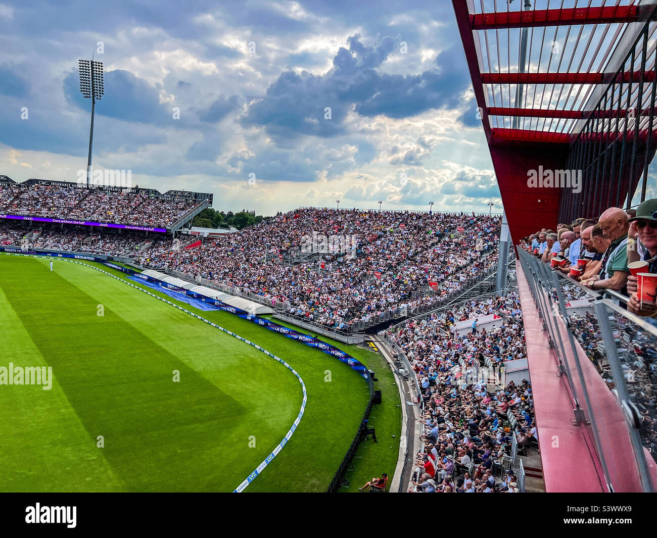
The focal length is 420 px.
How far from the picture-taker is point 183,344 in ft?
72.6

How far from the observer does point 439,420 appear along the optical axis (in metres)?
12.4

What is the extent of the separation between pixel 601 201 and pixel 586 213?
87.2 inches

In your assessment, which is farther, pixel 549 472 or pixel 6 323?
pixel 6 323

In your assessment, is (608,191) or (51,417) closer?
(608,191)

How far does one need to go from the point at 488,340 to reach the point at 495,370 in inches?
107

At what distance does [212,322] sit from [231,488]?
18.1 metres

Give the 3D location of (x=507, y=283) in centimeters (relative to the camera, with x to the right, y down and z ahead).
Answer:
(1082, 85, 2556)

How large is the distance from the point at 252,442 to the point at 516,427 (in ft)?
23.8

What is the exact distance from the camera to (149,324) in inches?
1015

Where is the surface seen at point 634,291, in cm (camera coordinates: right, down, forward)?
(162, 12, 224)

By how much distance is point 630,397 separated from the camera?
92.4 inches

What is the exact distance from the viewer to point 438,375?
15.9 meters

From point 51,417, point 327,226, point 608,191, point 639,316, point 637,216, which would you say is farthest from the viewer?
point 327,226

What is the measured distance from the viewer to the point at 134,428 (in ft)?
42.4

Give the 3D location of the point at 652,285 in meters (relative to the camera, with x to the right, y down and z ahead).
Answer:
(1.59, 0.08, 2.08)

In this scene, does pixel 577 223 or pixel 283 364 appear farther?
pixel 283 364

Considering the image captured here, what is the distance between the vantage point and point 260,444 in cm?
1244

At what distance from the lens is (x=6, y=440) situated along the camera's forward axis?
1166 centimetres

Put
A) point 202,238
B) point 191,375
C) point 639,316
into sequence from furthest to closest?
point 202,238, point 191,375, point 639,316

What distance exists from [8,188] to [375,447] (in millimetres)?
82828

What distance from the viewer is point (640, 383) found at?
7.29ft
